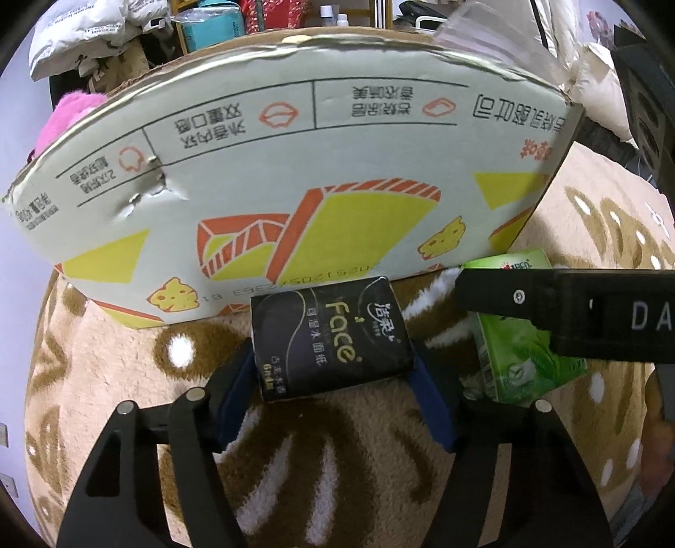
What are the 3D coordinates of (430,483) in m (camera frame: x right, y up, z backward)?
(0.043, -0.094, -0.082)

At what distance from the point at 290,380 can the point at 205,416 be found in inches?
1.41

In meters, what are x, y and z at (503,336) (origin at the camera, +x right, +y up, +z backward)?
(0.071, -0.026, -0.090)

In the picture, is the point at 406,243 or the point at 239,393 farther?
the point at 406,243

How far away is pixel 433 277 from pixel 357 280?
49 millimetres

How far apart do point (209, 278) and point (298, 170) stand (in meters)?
0.057

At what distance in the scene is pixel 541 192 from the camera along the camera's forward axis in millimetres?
95

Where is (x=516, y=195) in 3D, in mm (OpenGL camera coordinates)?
(83, 36, -93)

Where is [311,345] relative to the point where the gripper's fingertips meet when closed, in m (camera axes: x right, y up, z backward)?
(-0.009, 0.007, 0.032)

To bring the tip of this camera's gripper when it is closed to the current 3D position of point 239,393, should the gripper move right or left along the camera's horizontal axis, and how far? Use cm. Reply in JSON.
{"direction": "left", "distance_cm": 3.3}

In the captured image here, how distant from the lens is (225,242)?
0.081m

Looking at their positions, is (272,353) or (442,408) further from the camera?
(272,353)

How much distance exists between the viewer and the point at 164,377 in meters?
0.110

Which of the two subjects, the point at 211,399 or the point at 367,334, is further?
the point at 367,334

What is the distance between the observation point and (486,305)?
0.091 metres

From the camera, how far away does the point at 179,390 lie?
107mm

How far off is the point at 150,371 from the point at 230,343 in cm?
5.5

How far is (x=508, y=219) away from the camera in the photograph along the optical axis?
10.8 centimetres

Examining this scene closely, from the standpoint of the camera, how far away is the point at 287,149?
0.192 feet

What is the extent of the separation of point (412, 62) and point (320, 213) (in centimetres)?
5.3

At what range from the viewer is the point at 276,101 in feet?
0.153

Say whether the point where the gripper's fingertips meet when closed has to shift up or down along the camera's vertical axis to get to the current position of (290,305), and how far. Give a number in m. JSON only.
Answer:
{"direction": "up", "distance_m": 0.022}

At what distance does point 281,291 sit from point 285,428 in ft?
0.206

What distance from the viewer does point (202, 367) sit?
11.3 centimetres

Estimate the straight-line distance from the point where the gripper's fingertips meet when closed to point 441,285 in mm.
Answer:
66
